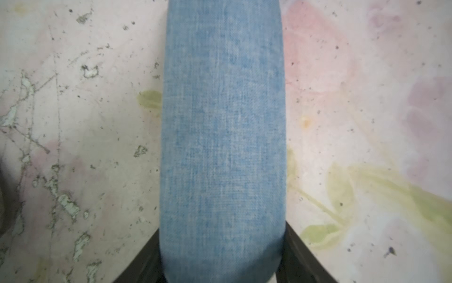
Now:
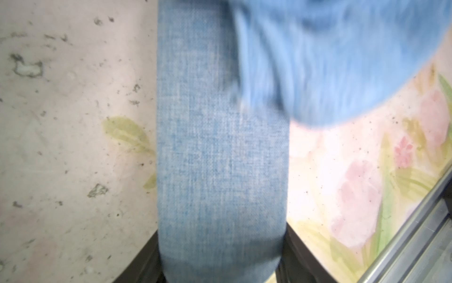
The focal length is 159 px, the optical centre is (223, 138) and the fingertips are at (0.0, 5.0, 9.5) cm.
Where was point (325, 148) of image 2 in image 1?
[364, 75]
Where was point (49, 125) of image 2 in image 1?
[105, 107]
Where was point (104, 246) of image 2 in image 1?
[150, 198]
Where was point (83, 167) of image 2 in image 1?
[128, 134]
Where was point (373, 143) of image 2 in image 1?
[443, 52]
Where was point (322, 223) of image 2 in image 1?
[389, 168]
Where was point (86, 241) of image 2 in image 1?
[137, 194]
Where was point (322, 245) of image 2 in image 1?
[397, 197]
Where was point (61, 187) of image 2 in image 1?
[116, 151]
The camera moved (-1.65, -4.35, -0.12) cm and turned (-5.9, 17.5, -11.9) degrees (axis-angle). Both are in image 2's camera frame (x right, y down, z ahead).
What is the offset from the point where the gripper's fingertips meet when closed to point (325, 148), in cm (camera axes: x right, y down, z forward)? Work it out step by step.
Match in image 1: (364, 75)
Lens distortion: small
With the camera's turn undone = (364, 75) rotated by (5.9, -17.5, 11.9) degrees = (306, 91)
Shift in y = 91 − 148 = -57 px
Pixels from centre = 91 − 138 = -47 px
Depth = (focal length × move down − pixels from centre × move ahead) ÷ shift = (159 × (-4.35) − (-47) × (-0.12)) ÷ (-57) = (-691.65 − 5.64) ÷ (-57) = -697.29 ÷ (-57) = 12.2 cm
Right of the camera = (x − centre x) × depth ÷ focal length = (325 − 223) × 12.2 ÷ 159 = 7.8 cm
Down from the camera = (y − centre y) × depth ÷ focal length = (148 − 138) × 12.2 ÷ 159 = 0.8 cm
Offset = (right, down, depth) − fingertips = (7.8, 0.8, 12.2) − (0.0, 5.0, 9.5) = (7.8, -4.2, 2.7) cm
Would the fingertips close on that exact spot? no
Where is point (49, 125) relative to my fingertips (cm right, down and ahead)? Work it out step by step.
Match in image 1: (105, 107)
Lens distortion: small
With the camera's turn undone = (105, 107) rotated by (5.9, -17.5, 11.9) degrees = (12, 34)
Shift in y = 34 − 125 = -91 px
Pixels from centre = 34 − 138 = -104 px
Depth = (focal length × move down − pixels from centre × move ahead) ÷ shift = (159 × (-4.35) − (-104) × (-0.12)) ÷ (-91) = (-691.65 − 12.48) ÷ (-91) = -704.13 ÷ (-91) = 7.7 cm
Right of the camera = (x − centre x) × depth ÷ focal length = (49 − 223) × 7.7 ÷ 159 = -8.4 cm
Down from the camera = (y − centre y) × depth ÷ focal length = (125 − 138) × 7.7 ÷ 159 = -0.6 cm
Offset = (right, down, depth) − fingertips = (-8.4, -0.6, 7.7) − (0.0, 5.0, 9.5) = (-8.4, -5.6, -1.8) cm
Would the fingertips close on that exact spot? no
